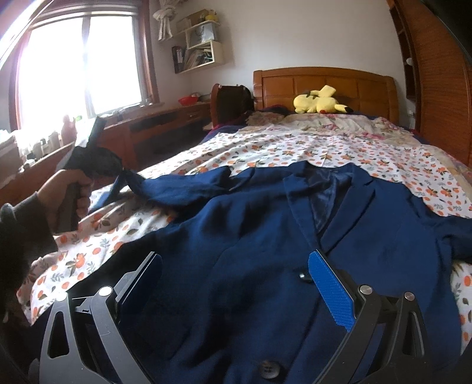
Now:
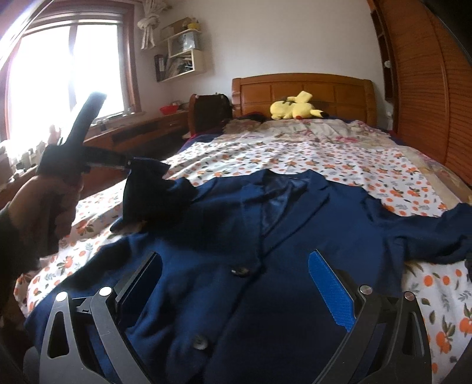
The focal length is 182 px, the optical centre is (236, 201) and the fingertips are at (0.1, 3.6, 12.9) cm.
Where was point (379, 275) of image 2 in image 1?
[437, 275]
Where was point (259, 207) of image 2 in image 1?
[306, 201]
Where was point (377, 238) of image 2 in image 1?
[428, 237]
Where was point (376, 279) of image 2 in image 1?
[436, 279]
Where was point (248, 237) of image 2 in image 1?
[303, 234]
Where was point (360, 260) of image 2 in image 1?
[418, 259]
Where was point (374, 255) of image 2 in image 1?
[429, 255]
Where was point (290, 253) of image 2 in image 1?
[350, 252]
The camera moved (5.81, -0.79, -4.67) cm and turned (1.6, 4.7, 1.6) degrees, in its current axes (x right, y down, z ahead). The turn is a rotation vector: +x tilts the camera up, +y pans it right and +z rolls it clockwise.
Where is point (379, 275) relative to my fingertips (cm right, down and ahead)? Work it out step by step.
Same point in image 1: (437, 275)
Lens distortion: too large to triangulate
Depth: about 16.1 cm
Right of the camera: about 18.1 cm
Down from the camera: about 9.4 cm
Offset = (right, down, depth) - fingertips = (18.1, 9.4, 16.1) - (0.1, 3.6, 12.9) = (18.0, 5.8, 3.2) cm
Is that point where the fingertips would close? no
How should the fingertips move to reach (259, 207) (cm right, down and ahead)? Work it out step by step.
Same point in image 1: (306, 201)
Lens distortion: too large to triangulate
Depth: about 38.1 cm
Right of the camera = (x - centre x) * depth / focal length = (259 - 236) * 38.1 / 182 = 4.8 cm
Down from the camera = (y - centre y) * depth / focal length = (207 - 201) * 38.1 / 182 = 1.3 cm
Offset = (right, down, depth) - fingertips = (4.8, 1.3, 38.1) - (0.1, 3.6, 12.9) = (4.7, -2.3, 25.2) cm
Is that point where the fingertips would close? no
